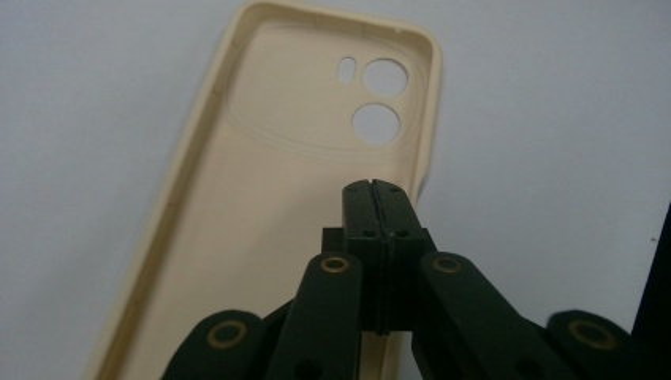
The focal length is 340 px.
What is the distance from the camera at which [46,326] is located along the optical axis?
10.2cm

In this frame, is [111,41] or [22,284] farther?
[111,41]

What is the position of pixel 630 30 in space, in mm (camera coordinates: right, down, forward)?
(124, -67, 144)

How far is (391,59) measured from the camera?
0.130 metres

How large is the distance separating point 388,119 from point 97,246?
0.345ft

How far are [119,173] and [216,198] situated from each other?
0.132ft

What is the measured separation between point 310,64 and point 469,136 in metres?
0.065

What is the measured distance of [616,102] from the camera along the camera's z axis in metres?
0.133

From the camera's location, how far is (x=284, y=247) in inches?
4.08

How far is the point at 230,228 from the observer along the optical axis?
0.105m

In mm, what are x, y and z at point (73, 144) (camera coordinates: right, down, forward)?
(-93, -16, 121)

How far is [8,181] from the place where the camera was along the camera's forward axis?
0.382 feet

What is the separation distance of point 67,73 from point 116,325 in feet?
0.323

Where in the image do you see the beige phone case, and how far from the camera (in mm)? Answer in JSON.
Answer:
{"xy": [260, 206], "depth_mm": 107}

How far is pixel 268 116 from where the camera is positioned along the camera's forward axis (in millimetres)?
120

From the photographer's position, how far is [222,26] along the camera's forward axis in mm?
136

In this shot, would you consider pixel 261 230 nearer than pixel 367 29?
Yes

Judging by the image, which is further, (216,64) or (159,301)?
(216,64)
